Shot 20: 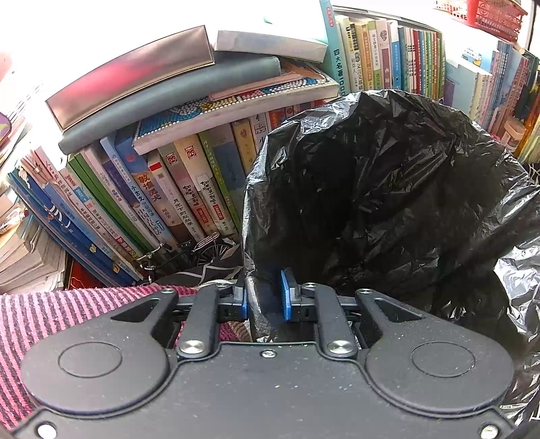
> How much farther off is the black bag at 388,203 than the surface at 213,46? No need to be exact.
approximately 107 millimetres
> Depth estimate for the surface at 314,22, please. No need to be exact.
approximately 184 millimetres
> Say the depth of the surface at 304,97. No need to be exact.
approximately 210 millimetres
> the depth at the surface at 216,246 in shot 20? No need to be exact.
approximately 339 millimetres
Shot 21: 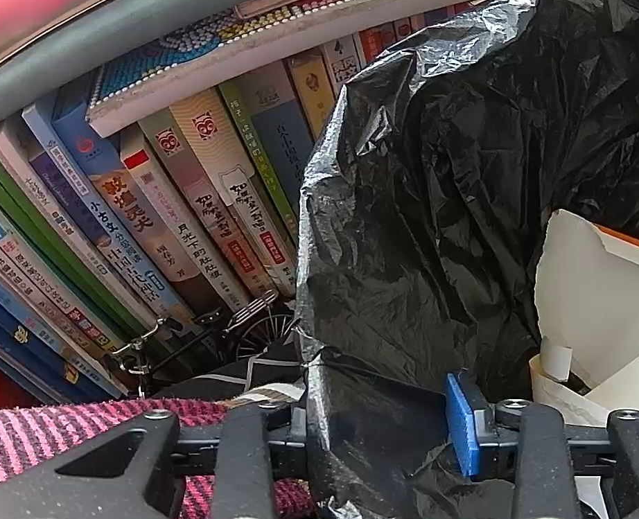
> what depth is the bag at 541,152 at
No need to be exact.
approximately 226 millimetres
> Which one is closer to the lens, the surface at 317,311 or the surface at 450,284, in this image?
the surface at 317,311
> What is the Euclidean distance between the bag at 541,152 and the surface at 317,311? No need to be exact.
approximately 165 millimetres
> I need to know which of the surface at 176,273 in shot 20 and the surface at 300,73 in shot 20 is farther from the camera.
the surface at 176,273 in shot 20
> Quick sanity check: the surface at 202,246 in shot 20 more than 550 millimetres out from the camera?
nope
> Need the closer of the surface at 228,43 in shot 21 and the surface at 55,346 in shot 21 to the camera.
the surface at 228,43 in shot 21
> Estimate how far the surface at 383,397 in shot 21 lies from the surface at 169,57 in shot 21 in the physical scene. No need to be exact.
approximately 179 millimetres
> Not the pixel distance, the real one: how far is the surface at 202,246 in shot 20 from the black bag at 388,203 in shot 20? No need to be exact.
approximately 247 millimetres
